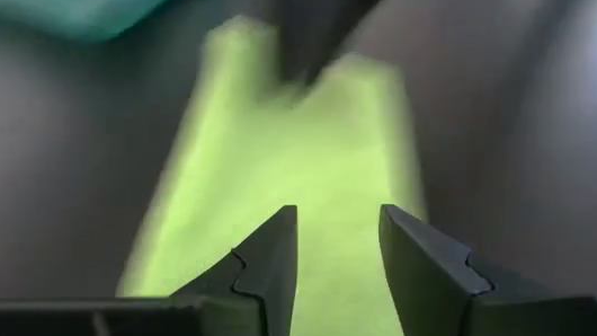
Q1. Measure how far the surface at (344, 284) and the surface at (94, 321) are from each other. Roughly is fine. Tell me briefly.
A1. About 11 cm.

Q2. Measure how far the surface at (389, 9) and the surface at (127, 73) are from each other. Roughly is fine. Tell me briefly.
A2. About 19 cm.

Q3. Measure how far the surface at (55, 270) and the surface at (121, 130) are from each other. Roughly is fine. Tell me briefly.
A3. About 8 cm.

